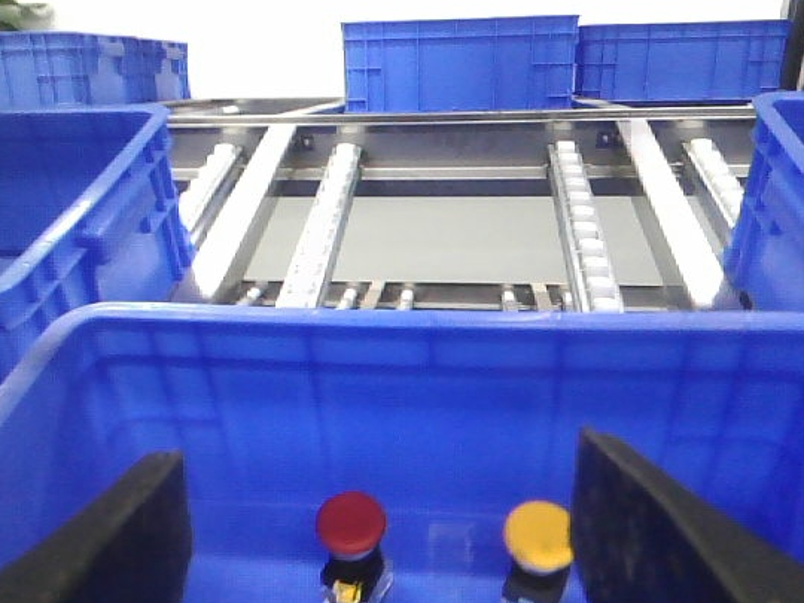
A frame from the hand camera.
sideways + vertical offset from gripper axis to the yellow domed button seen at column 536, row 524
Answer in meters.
You'd move 0.086 metres right and 0.177 metres down.

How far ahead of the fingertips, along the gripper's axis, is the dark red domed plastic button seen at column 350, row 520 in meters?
Roughly 0.235 metres.

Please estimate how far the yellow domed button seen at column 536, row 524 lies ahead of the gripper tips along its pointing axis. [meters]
0.223 metres in the pointing direction.

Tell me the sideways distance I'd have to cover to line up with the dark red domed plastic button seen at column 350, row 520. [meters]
0.012 metres left, approximately.

